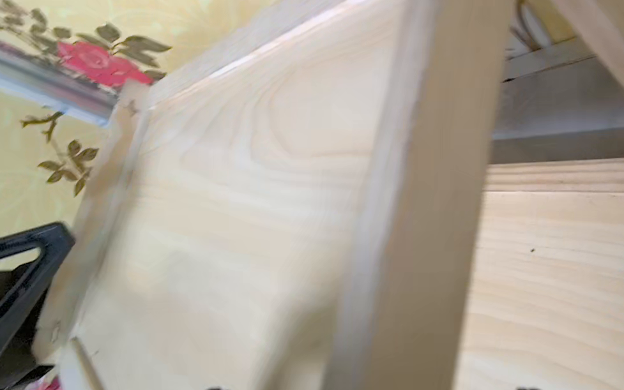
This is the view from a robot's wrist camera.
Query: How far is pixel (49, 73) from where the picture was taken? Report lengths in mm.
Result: 659 millimetres
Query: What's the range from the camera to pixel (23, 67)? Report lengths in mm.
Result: 642 millimetres
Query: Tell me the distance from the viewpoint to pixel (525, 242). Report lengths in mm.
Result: 272 millimetres
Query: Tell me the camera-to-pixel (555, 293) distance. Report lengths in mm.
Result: 248 millimetres
